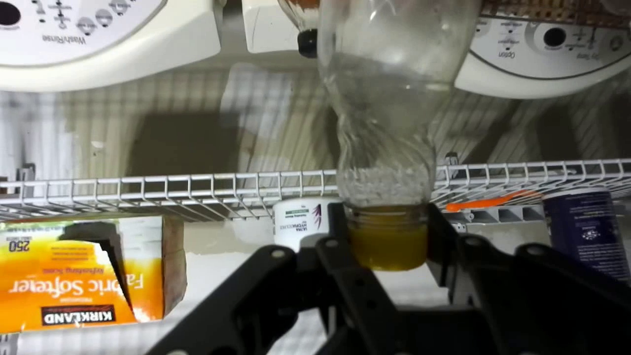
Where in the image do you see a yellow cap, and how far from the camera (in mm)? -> (389, 241), 150 mm
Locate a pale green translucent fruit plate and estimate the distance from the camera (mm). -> There isn't a pale green translucent fruit plate in this view.
